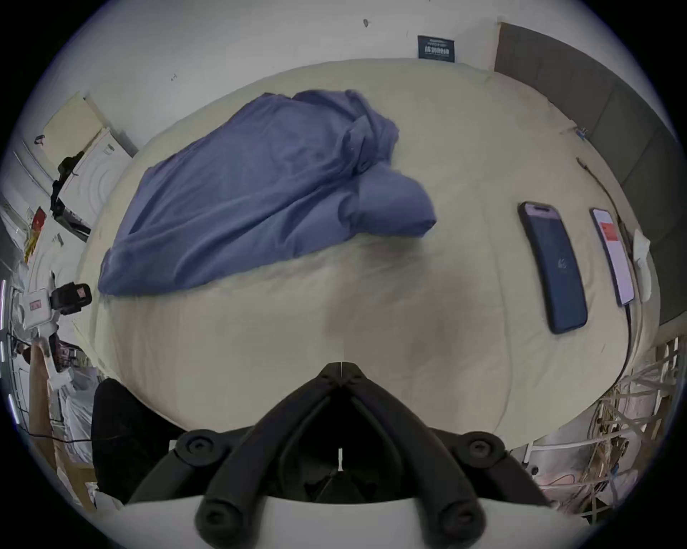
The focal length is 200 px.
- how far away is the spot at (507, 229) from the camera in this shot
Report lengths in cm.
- Around 16.3 cm.
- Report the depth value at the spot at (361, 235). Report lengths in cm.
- Roughly 18.2 cm from the viewpoint.
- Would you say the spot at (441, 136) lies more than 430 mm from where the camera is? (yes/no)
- No
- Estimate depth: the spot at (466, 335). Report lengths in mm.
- It's roughly 139 mm from the lens.
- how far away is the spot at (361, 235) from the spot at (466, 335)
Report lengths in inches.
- ~4.9 in
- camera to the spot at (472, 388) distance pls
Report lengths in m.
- Depth: 0.124 m.
